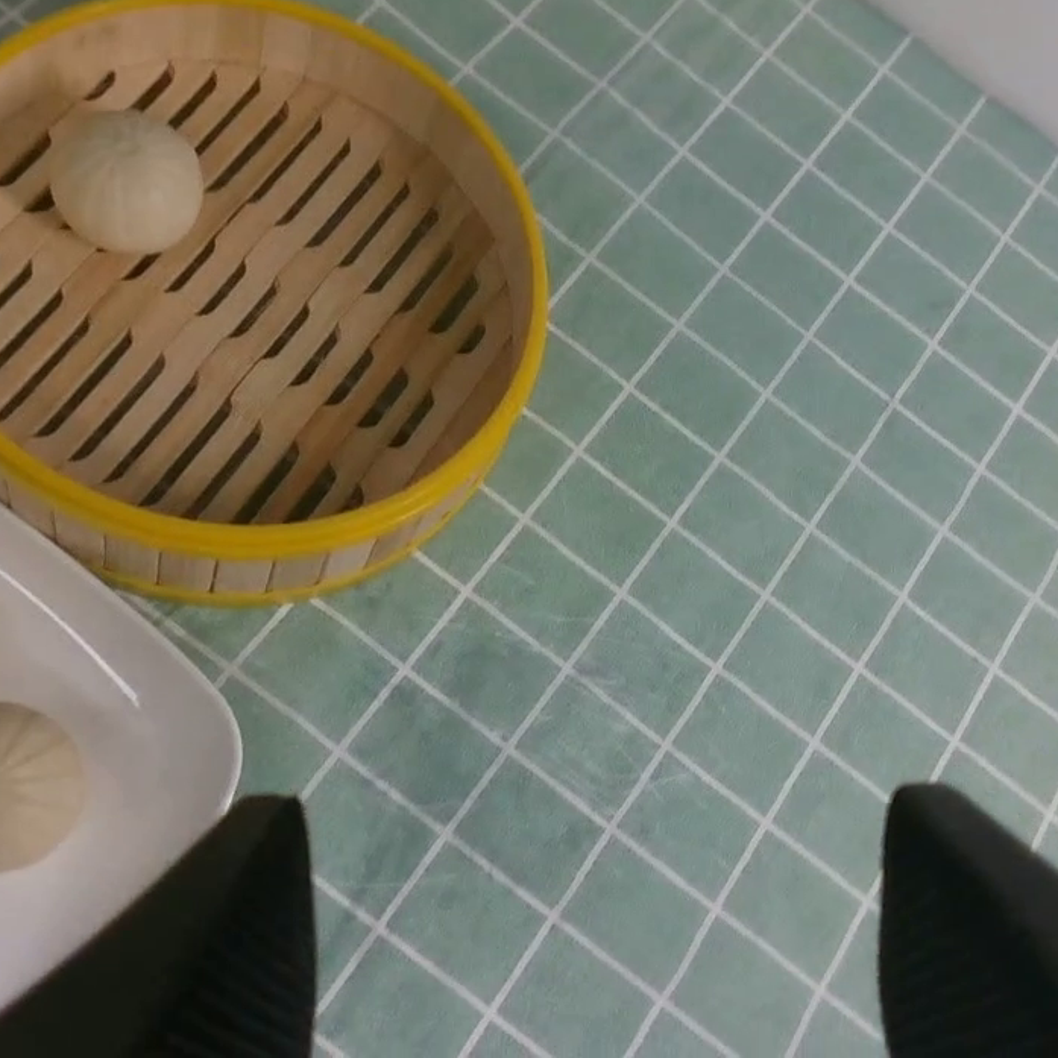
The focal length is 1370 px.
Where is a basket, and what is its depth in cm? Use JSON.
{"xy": [228, 403], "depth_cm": 49.8}
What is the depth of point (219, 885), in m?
0.10
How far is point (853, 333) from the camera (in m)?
0.61
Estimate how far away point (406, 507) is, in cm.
45.9
